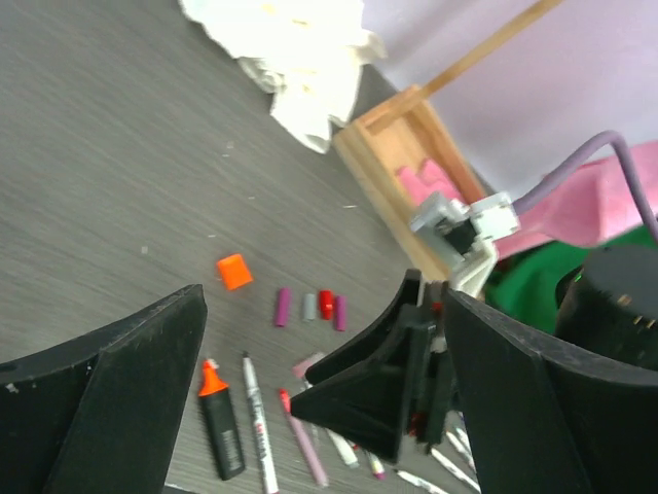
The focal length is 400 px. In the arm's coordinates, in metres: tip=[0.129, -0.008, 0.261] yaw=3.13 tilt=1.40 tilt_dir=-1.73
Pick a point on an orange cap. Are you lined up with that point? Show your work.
Orange cap: pixel (213, 385)
Where the gripper would land if it went straight down: (122, 375)
Gap right in the picture ≈ 0.072 m
Gap up in the picture ≈ -0.002 m
Picture right, in the arm's axes = (cos(yaw), sin(yaw)) = (cos(3.13), sin(3.13)) = (-1.000, 0.012)
Picture up, in the arm's axes = (-sin(yaw), cos(yaw)) = (-0.012, -1.000)
Move = gap right * picture right + gap up * picture up = 0.072 * (-1.000, 0.012) + (-0.002) * (-0.012, -1.000) = (-0.072, 0.003) m
Target = tip + move = (0.129, -0.008) + (-0.072, 0.003) = (0.057, -0.005) m
Distance to move = sqrt((-0.072)^2 + 0.003^2) = 0.072 m
Lined up (within 0.02 m)? 0.072 >= 0.02, so no
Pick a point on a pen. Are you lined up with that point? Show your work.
Pen: pixel (254, 398)
Where the gripper would land if it went straight down: (122, 375)
Gap right in the picture ≈ 0.119 m
Gap up in the picture ≈ -0.010 m
Picture right, in the arm's axes = (cos(yaw), sin(yaw)) = (cos(3.13), sin(3.13)) = (-1.000, 0.012)
Picture up, in the arm's axes = (-sin(yaw), cos(yaw)) = (-0.012, -1.000)
Move = gap right * picture right + gap up * picture up = 0.119 * (-1.000, 0.012) + (-0.010) * (-0.012, -1.000) = (-0.119, 0.011) m
Target = tip + move = (0.129, -0.008) + (-0.119, 0.011) = (0.010, 0.003) m
Distance to move = sqrt((-0.119)^2 + 0.011^2) = 0.120 m
Lined up (within 0.02 m)? 0.120 >= 0.02, so no
